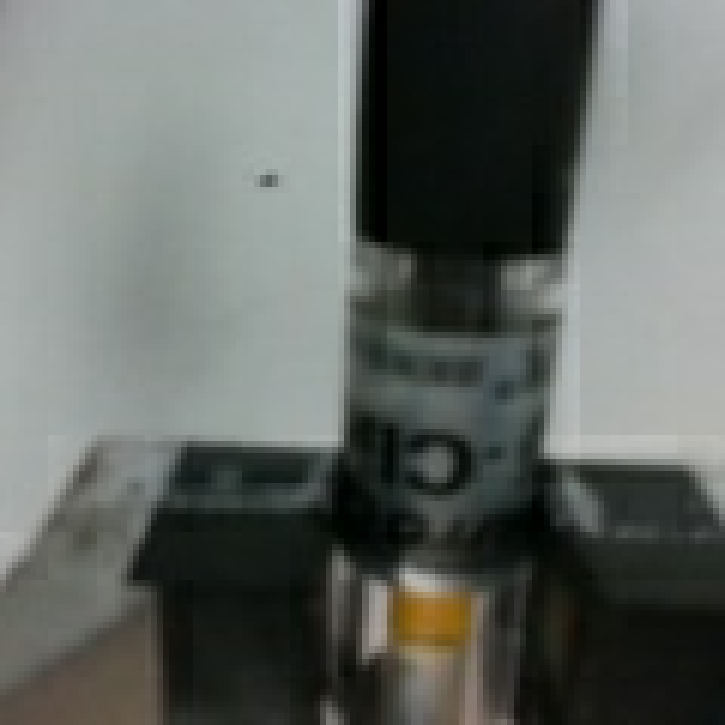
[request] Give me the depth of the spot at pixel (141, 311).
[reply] 18.5 cm
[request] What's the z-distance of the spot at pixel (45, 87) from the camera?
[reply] 16.9 cm
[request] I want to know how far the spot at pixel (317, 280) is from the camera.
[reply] 18.0 cm
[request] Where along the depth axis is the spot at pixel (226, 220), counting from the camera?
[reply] 17.7 cm
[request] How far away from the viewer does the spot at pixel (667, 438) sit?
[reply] 19.1 cm
